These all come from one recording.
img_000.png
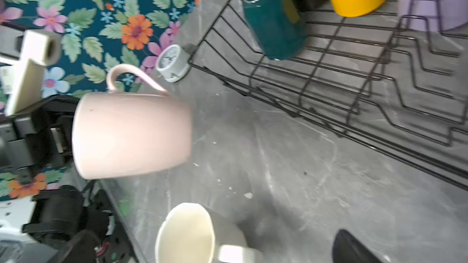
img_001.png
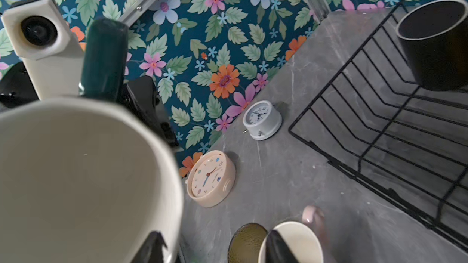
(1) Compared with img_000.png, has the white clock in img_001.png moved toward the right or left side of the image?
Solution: right
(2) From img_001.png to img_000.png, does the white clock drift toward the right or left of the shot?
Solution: left
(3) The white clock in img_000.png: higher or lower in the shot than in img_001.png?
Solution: higher
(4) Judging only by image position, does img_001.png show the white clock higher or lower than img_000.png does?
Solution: lower
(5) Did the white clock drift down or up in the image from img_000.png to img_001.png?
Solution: down
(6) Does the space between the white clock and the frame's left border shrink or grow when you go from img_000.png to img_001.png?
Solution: grow
